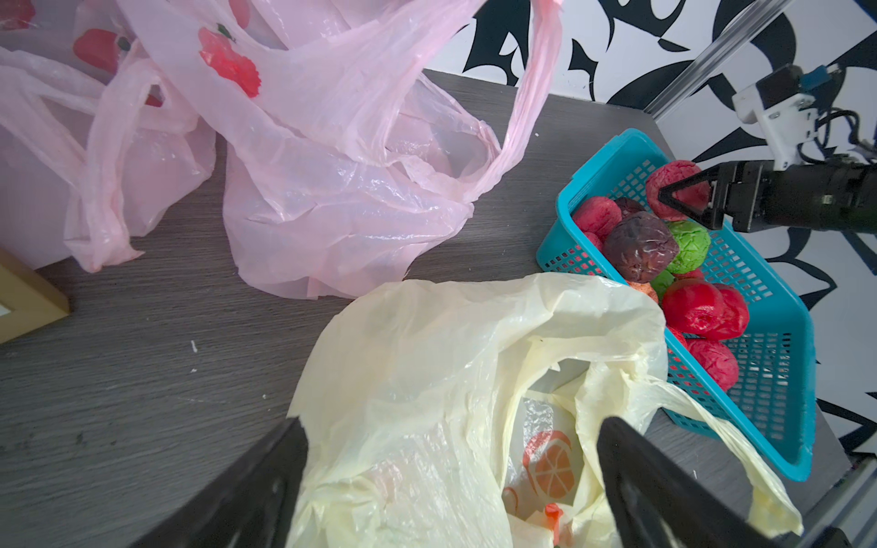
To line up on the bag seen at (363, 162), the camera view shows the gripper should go up.
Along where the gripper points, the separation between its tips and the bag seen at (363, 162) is 13.7 centimetres.
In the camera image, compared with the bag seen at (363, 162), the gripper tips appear lower.
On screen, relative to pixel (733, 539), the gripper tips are higher.
